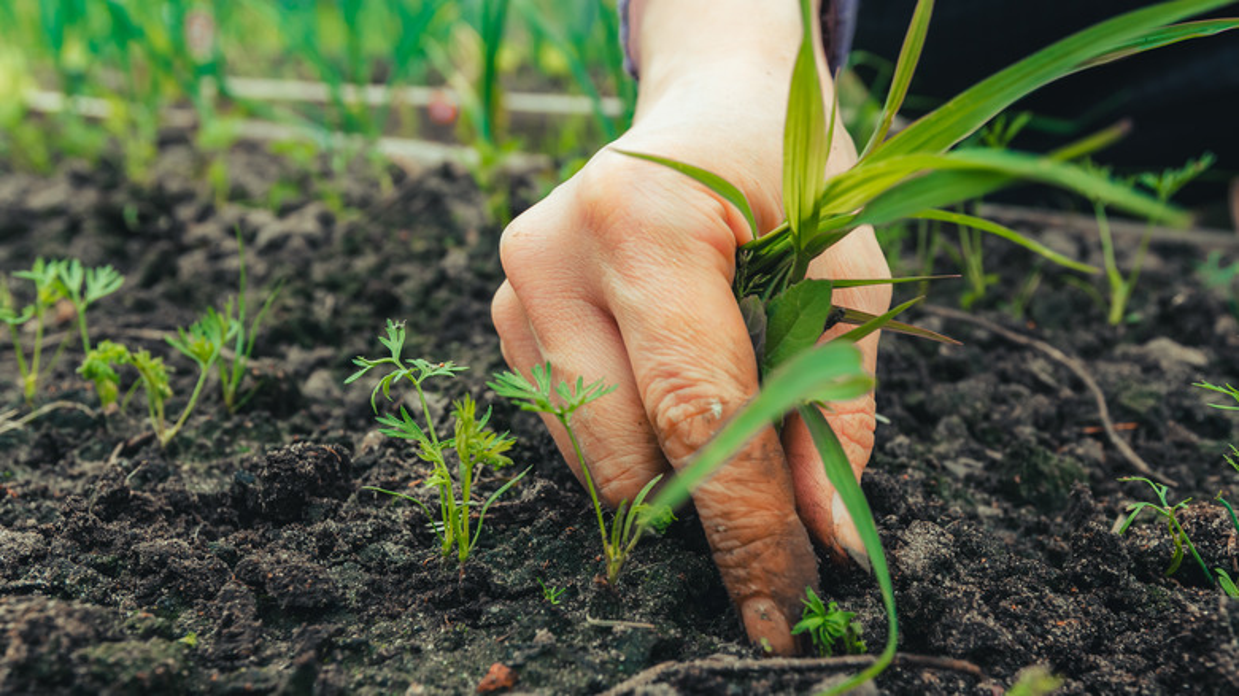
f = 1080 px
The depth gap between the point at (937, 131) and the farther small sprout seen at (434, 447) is 3.4 cm.
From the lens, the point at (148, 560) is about 22.5 cm away.
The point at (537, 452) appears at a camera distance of 26.9 cm.
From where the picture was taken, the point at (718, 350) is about 20.2 cm away.
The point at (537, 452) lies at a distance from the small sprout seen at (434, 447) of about 5.9 cm.
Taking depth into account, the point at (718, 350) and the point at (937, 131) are 5.5 cm apart.
